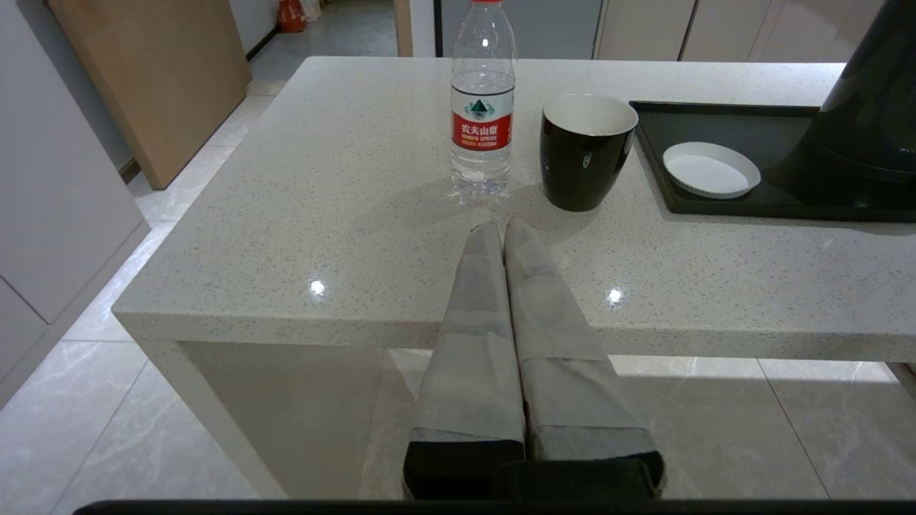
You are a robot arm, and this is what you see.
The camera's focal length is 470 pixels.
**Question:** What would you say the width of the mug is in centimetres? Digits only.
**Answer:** 8.2

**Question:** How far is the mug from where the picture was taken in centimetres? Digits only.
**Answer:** 48.2

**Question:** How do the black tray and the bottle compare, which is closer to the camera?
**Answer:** bottle

